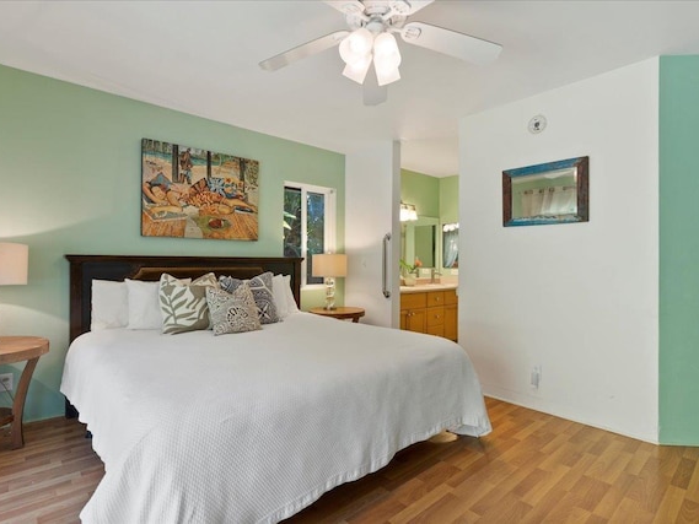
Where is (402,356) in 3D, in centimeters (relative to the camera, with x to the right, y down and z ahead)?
(28, 52, 212)

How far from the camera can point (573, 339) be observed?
115 inches

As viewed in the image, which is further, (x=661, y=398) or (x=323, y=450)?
(x=661, y=398)

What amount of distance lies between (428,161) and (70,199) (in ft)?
13.1

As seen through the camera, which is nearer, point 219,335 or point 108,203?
point 219,335

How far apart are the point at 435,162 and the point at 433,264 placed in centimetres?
160

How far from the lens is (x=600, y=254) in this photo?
2.79 meters

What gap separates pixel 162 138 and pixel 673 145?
3.73 meters

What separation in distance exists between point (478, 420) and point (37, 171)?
11.2ft

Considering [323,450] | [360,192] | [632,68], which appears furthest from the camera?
[360,192]

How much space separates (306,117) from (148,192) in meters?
1.52

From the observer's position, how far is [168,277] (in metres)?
2.77

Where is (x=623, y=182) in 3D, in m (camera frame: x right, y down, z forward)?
(1.85, -0.54, 2.68)

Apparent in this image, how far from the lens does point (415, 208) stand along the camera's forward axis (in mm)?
5729

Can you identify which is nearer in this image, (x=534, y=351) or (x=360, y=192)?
(x=534, y=351)

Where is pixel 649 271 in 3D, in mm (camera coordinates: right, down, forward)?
(1943, 64, 2578)

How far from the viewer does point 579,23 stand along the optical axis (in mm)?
2151

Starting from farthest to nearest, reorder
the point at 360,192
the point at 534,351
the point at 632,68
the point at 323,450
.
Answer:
the point at 360,192, the point at 534,351, the point at 632,68, the point at 323,450

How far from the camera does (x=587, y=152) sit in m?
2.84

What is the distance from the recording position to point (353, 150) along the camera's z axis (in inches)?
181

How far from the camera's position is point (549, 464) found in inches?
88.3

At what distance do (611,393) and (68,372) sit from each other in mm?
3647

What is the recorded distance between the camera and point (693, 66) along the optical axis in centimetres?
251
